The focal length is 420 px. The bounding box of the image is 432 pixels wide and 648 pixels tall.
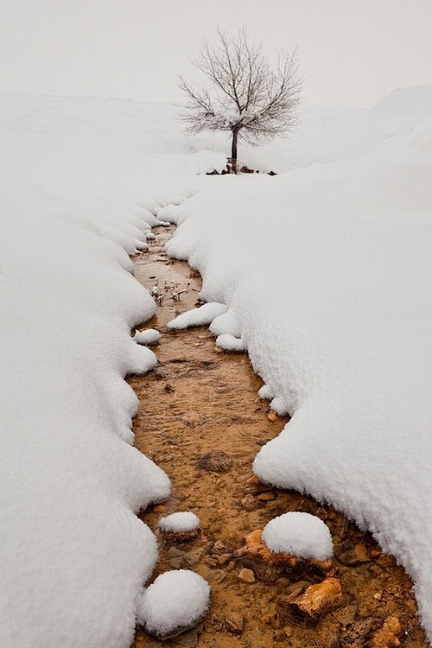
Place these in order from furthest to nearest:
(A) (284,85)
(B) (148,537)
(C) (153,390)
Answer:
1. (A) (284,85)
2. (C) (153,390)
3. (B) (148,537)

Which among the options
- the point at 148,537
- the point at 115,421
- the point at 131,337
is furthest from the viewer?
the point at 131,337

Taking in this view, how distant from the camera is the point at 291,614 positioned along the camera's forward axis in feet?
5.15

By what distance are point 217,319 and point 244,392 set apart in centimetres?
110

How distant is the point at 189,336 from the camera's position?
390 centimetres

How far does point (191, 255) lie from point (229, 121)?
13.3m

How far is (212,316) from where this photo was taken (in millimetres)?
4090

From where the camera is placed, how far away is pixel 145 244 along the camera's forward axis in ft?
22.8

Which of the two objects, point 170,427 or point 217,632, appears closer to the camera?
point 217,632

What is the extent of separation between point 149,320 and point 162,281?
3.90 ft

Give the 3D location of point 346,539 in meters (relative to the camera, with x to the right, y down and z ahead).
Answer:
(0.57, 0.94, 1.82)

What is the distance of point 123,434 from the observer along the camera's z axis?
245cm

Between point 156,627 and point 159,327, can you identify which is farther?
point 159,327

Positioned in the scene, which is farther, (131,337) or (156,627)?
(131,337)

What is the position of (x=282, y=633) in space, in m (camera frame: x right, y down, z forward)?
(0.24, 1.11, 1.51)

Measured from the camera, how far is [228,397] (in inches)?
116

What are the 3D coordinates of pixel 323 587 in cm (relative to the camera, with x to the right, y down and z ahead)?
(42, 102, 163)

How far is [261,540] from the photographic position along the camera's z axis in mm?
1845

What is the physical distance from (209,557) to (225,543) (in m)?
0.10

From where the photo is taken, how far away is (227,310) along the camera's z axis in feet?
13.4

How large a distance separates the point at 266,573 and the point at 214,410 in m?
1.20

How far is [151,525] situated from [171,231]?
680 centimetres

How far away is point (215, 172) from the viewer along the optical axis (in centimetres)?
1501
